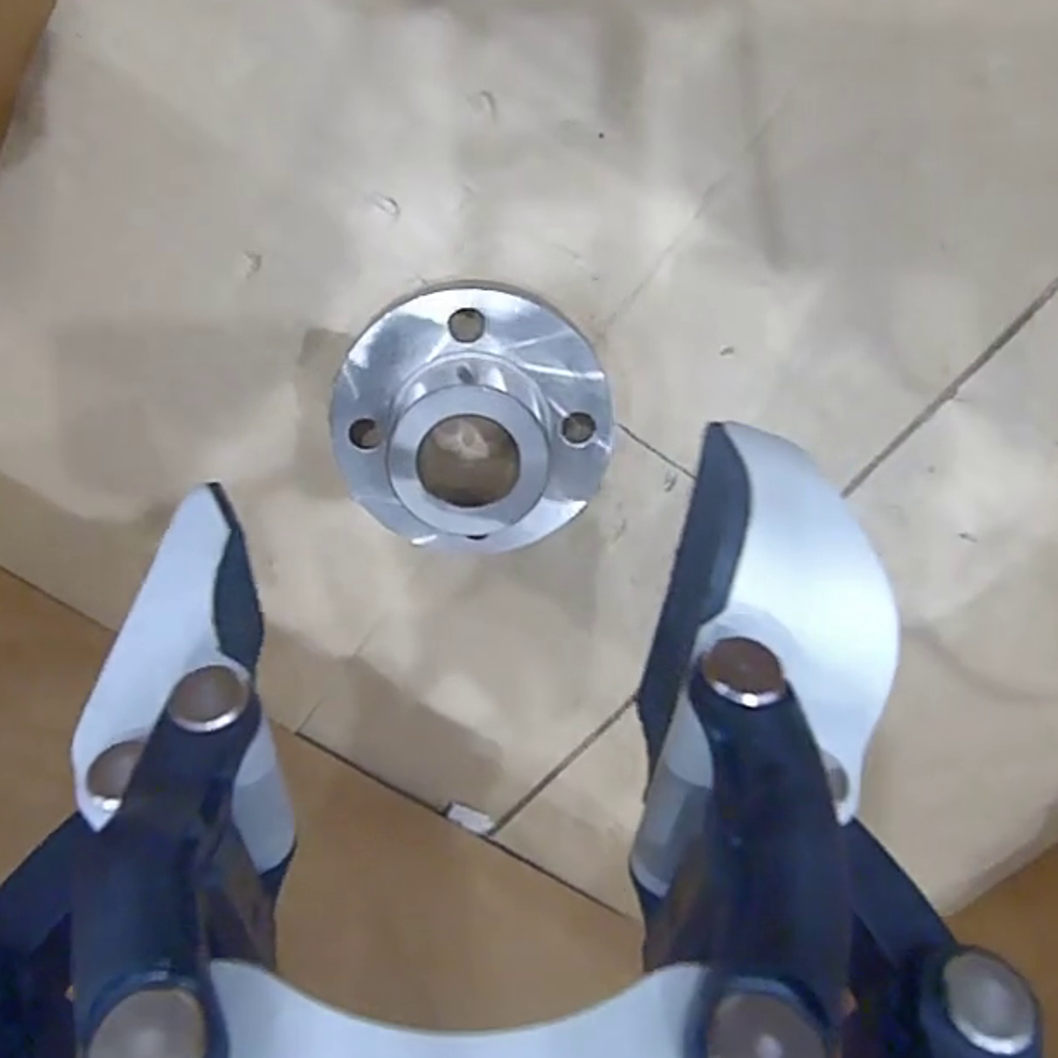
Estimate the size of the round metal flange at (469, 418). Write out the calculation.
Physical span: about 5.7 cm
Edges: (331, 418), (612, 418)
Apparent span = 612 - 331 = 281 px
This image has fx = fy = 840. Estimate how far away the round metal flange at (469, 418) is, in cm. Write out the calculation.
Depth = focal length * physical span / apparent span = 840 * 5.7 / 281 = 17.0 cm
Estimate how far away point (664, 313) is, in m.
0.164
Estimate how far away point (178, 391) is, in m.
0.180
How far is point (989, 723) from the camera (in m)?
0.195
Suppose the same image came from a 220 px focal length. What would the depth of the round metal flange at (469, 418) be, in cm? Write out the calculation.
Depth = focal length * physical span / apparent span = 220 * 5.7 / 281 = 4.5 cm
